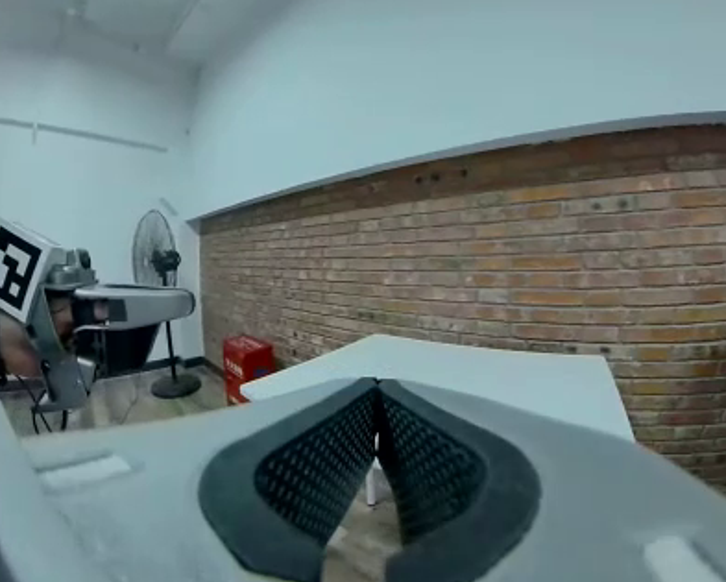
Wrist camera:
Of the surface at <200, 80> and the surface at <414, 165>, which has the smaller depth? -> The surface at <414, 165>
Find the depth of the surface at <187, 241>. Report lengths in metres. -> 2.48m
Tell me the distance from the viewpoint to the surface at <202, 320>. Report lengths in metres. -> 2.62m
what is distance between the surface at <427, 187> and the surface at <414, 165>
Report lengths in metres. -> 0.12m
